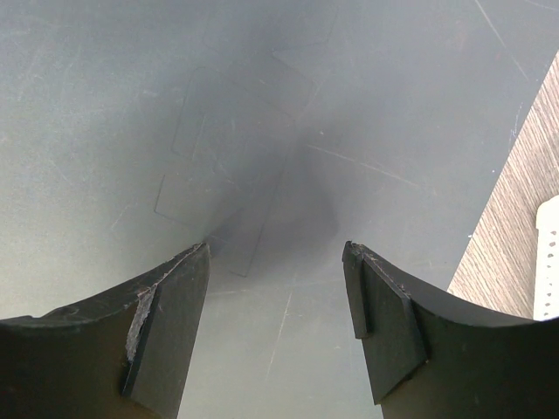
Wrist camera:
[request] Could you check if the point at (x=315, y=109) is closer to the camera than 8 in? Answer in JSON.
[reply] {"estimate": true}
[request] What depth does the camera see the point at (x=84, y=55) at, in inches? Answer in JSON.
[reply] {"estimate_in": 4.7}
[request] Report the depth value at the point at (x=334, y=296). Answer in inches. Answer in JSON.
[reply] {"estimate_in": 7.0}
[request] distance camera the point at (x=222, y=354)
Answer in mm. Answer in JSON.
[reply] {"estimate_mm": 170}
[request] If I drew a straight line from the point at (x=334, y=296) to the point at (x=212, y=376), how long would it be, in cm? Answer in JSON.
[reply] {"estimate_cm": 7.4}
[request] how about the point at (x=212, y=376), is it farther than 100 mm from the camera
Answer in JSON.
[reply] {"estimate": true}
